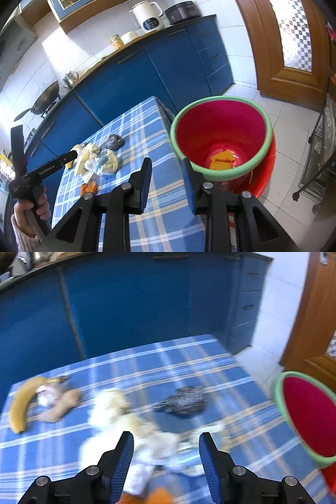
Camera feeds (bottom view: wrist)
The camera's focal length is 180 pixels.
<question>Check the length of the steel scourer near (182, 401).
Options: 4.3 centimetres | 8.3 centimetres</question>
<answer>8.3 centimetres</answer>
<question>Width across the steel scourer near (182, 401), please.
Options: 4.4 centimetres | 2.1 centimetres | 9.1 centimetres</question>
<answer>4.4 centimetres</answer>
